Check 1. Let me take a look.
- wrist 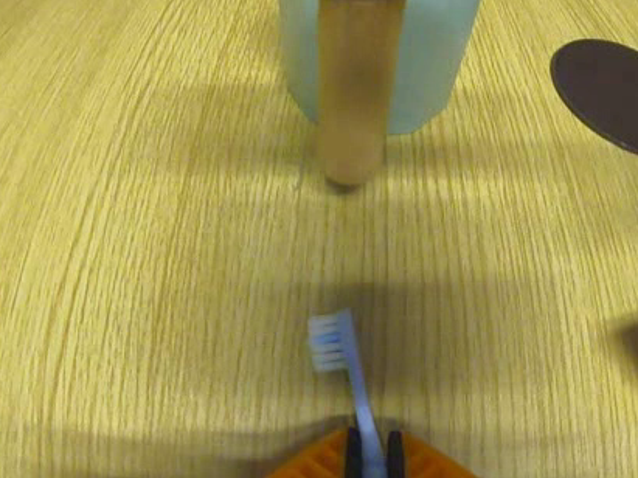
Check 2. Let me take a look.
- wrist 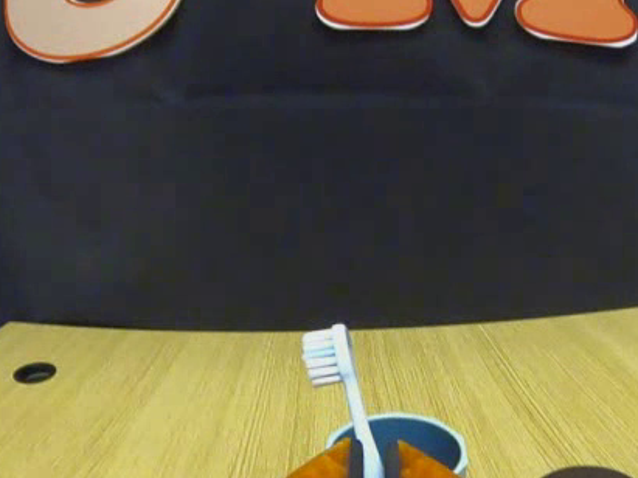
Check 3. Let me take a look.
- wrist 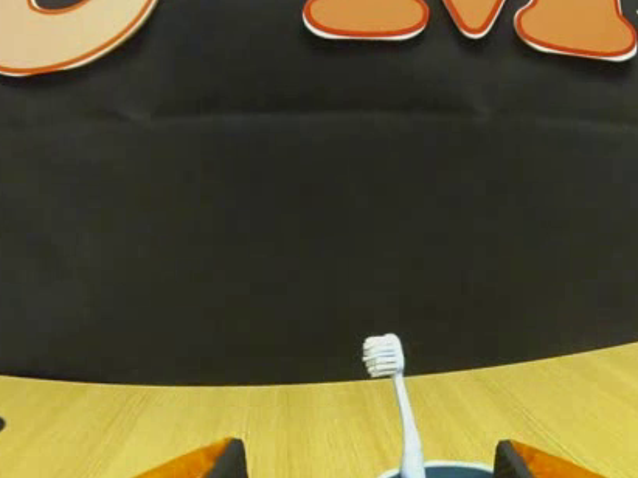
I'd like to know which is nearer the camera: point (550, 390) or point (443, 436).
point (443, 436)
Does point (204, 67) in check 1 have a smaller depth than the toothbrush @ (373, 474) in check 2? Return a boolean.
false
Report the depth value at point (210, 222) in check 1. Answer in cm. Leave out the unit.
18.9
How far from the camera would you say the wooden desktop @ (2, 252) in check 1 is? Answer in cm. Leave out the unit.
18.5
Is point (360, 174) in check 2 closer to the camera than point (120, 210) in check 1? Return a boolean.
false
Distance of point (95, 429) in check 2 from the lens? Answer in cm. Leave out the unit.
46.1
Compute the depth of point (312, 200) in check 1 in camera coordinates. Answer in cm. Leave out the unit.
19.1
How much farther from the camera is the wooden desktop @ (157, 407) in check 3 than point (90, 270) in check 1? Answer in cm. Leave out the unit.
33.0
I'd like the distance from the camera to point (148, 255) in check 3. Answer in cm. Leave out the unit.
52.1
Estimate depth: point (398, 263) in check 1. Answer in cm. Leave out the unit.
17.8
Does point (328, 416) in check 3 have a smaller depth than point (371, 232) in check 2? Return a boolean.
true
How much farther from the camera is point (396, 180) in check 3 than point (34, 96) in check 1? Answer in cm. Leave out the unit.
28.8
